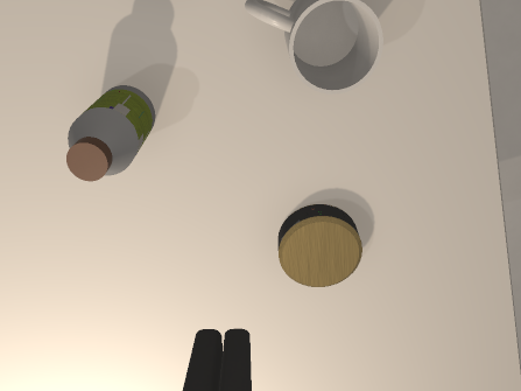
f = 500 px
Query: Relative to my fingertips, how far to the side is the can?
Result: Probably 2.8 inches right.
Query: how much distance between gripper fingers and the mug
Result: 14.3 inches from the fingertips.
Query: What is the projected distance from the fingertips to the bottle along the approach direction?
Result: Looks like 10.4 inches.
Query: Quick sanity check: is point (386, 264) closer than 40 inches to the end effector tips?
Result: yes
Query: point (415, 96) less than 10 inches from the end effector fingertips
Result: no
